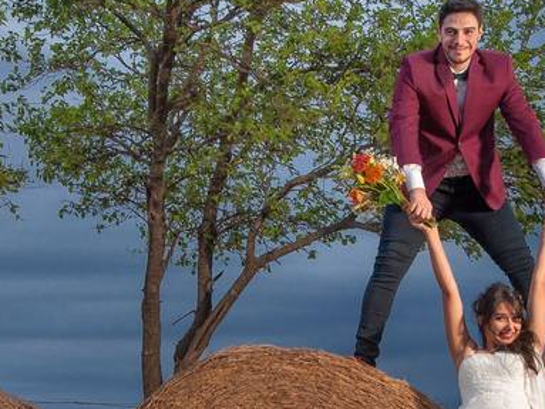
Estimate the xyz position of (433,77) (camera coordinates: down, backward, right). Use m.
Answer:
(-0.60, -6.47, 0.76)

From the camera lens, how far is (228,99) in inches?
584

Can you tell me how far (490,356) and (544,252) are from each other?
0.60 m

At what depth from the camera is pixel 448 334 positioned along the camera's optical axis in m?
5.84

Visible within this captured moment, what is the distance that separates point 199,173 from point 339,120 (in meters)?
1.83

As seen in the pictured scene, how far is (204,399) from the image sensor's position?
606 cm

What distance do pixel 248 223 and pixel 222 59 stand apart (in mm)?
2685

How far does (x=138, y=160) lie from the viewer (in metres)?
16.2

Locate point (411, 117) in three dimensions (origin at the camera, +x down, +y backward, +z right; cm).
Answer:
(-40, -632, 65)

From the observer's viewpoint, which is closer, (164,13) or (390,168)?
(390,168)

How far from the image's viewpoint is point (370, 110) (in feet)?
51.0

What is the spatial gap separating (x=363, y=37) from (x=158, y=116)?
2.51m

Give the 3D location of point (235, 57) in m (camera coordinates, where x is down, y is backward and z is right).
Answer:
(-1.61, -15.01, -0.41)

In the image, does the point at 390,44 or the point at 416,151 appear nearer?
the point at 416,151

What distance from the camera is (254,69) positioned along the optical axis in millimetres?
14766

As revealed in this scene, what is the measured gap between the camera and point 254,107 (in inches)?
571

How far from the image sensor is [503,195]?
6573mm

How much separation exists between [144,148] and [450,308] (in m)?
10.6

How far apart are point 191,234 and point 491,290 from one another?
12.0m

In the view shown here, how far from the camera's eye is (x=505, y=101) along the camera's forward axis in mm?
6637
